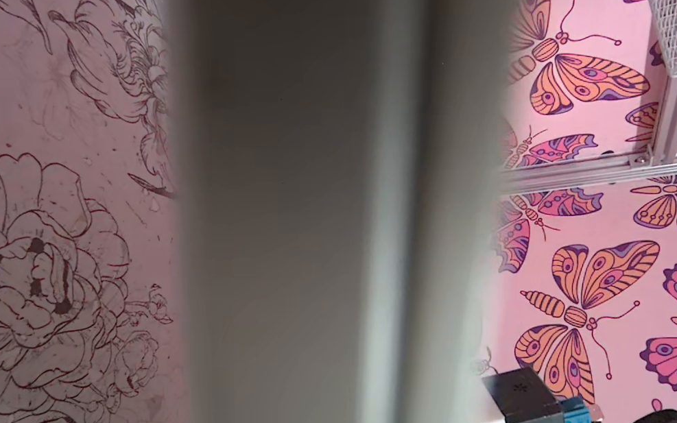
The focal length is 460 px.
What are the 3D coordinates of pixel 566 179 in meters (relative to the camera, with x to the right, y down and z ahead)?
(0.401, -0.053, 0.861)

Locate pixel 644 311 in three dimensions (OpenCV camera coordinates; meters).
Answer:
(0.461, 0.144, 0.742)

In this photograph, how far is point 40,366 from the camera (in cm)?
18.4

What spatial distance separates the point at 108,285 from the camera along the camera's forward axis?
0.22m

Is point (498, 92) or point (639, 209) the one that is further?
point (639, 209)

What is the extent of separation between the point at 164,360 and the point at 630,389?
711 millimetres

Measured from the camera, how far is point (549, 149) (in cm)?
83.3

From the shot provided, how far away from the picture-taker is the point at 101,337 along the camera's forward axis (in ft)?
0.70

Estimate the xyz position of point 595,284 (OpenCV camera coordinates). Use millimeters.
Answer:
(412, 111, 785)

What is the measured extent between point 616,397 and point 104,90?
77.5 centimetres

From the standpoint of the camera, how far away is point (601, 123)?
774mm

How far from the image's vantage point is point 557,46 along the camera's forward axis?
0.66 meters

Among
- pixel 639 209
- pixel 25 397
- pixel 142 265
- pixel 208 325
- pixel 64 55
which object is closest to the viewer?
pixel 208 325

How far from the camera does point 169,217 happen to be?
264mm

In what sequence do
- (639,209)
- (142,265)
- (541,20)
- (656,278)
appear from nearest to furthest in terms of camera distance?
(142,265)
(541,20)
(656,278)
(639,209)

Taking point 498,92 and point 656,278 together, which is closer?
point 498,92

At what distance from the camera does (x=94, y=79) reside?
228 mm

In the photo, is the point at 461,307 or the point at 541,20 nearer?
the point at 461,307

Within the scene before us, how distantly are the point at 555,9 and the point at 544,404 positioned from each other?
1.805 feet

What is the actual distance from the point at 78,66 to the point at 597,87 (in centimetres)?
71.5

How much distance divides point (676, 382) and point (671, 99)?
14.64 inches

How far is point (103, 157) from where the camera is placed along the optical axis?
0.742 feet

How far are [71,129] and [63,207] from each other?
3.6 cm
